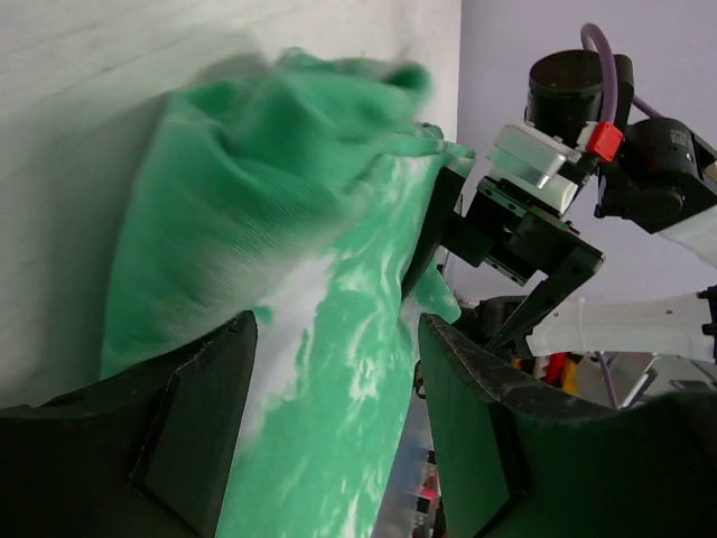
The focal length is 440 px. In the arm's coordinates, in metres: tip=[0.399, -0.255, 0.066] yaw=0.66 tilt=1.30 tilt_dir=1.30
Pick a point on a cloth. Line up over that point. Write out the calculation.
Cloth: pixel (285, 185)
Going straight down, the gripper lands at: (262, 313)
Gap right in the picture ≈ -0.022 m, ignoring height (the point only appears right of the landing spot because of the viewpoint)
Gap up in the picture ≈ 0.048 m
Picture right, in the arm's axes = (cos(yaw), sin(yaw)) = (cos(0.66), sin(0.66)) = (0.790, 0.613)
Picture up, in the arm's axes = (-sin(yaw), cos(yaw)) = (-0.613, 0.790)
Move = gap right × picture right + gap up × picture up = -0.022 × (0.790, 0.613) + 0.048 × (-0.613, 0.790) = (-0.047, 0.024) m
New position = tip + move = (0.399, -0.255) + (-0.047, 0.024) = (0.352, -0.231) m
Length of the move = √((-0.047)² + 0.024²) = 0.053 m
Lined up already (within 0.02 m)? 0.053 ≥ 0.02, so no
